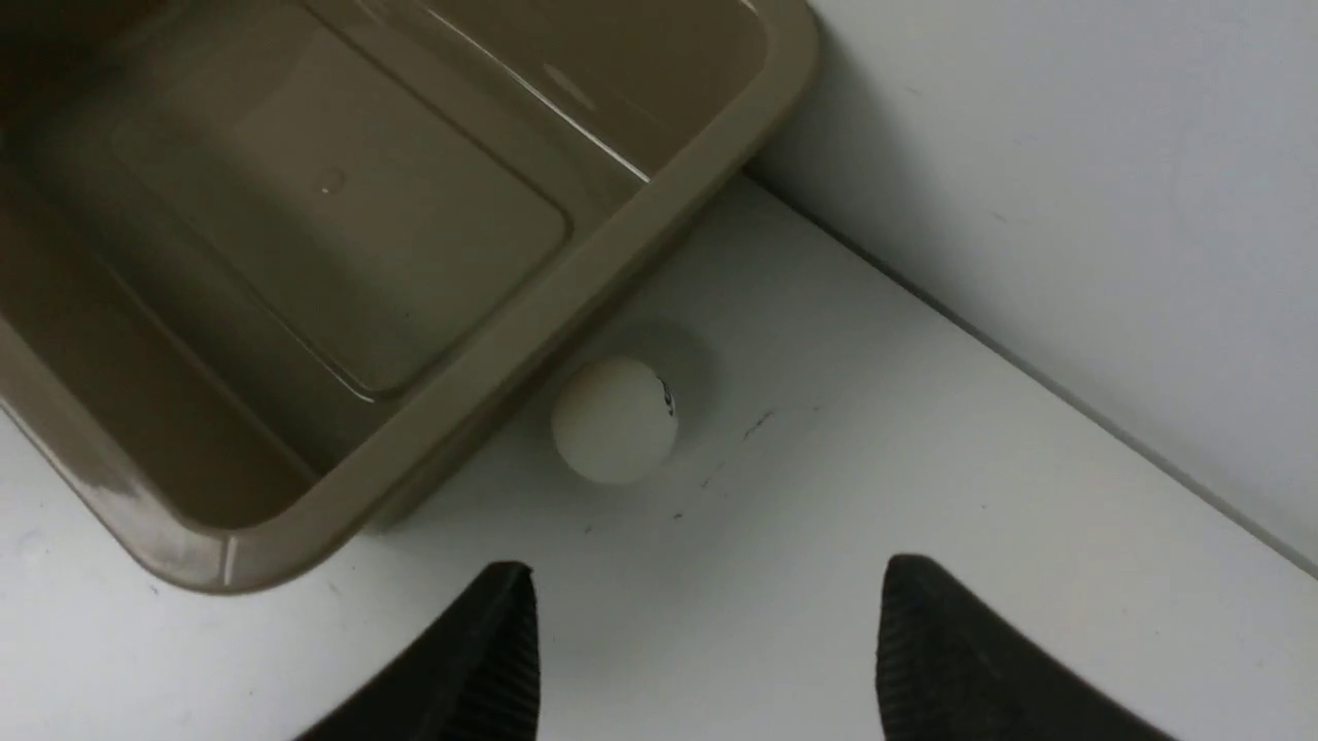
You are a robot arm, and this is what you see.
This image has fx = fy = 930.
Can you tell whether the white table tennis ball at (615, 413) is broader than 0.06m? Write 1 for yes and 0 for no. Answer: 0
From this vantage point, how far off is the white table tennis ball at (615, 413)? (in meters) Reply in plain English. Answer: It's roughly 0.291m from the lens.
